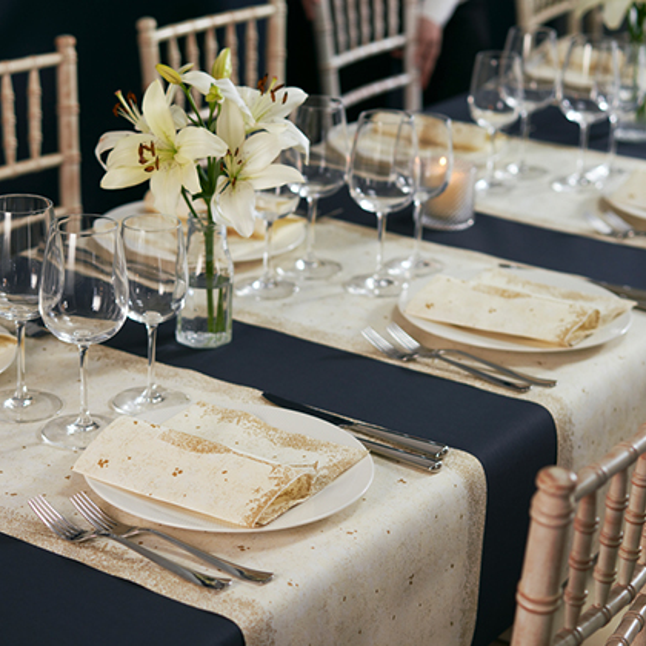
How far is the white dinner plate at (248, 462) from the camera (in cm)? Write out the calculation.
Opposite edges: (75, 464), (373, 478)
Real size ≈ 26.2 cm
Size in pixels = √((373 - 75)² + (478 - 464)²) = 298 px
Focal length ≈ 1000 px
Distance = focal length × real size / size in pixels = 1000 × 26.2 / 298 = 87.9 cm
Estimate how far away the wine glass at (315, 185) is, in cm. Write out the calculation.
Opposite edges: (328, 96), (308, 279)
Real size ≈ 25.8 cm
Size in pixels = √((328 - 308)² + (279 - 96)²) = 184 px
Distance = focal length × real size / size in pixels = 1000 × 25.8 / 184 = 140.2 cm
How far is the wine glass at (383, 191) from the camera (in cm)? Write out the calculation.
Opposite edges: (383, 110), (376, 296)
Real size ≈ 24.8 cm
Size in pixels = √((383 - 376)² + (296 - 110)²) = 186 px
Distance = focal length × real size / size in pixels = 1000 × 24.8 / 186 = 133.3 cm
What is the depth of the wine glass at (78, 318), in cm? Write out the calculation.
Opposite edges: (83, 215), (83, 448)
Real size ≈ 22.5 cm
Size in pixels = 448 - 215 = 233 px
Distance = focal length × real size / size in pixels = 1000 × 22.5 / 233 = 96.6 cm
